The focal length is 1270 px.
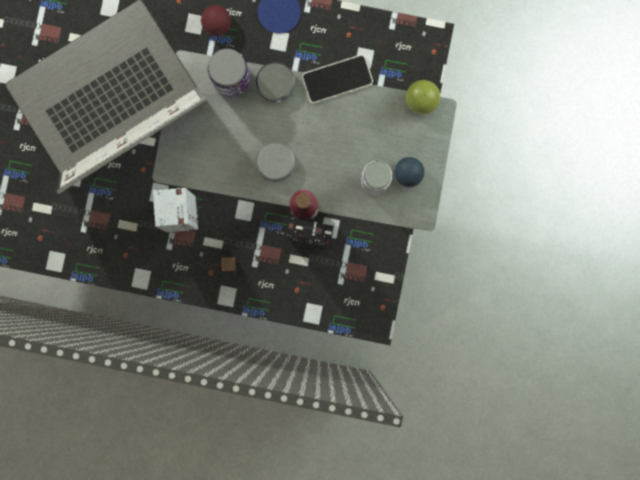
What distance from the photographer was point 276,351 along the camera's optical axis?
11.955ft

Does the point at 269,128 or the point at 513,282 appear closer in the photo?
the point at 269,128

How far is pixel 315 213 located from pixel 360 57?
37.7 cm

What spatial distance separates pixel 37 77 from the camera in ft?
9.159

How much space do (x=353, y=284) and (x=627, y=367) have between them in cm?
121.1

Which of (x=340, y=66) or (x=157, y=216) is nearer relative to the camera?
(x=157, y=216)

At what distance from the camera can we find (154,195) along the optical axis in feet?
8.483

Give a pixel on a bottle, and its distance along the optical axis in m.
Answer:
(304, 205), 2.557 m

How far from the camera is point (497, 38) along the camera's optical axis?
3688 millimetres

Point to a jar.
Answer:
(229, 72)

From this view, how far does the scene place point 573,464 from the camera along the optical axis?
3.626 metres

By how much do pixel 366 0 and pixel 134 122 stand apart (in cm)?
114.6

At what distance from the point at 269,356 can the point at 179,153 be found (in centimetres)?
72.6

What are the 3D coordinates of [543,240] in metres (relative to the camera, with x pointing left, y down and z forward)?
(-0.646, 0.001, 3.659)

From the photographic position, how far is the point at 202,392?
3638 millimetres

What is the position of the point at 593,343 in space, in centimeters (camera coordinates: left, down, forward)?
(-78.7, 29.8, 364.4)

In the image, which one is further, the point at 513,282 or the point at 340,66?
the point at 513,282

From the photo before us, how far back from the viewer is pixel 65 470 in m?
3.628

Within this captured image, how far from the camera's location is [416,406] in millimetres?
3635
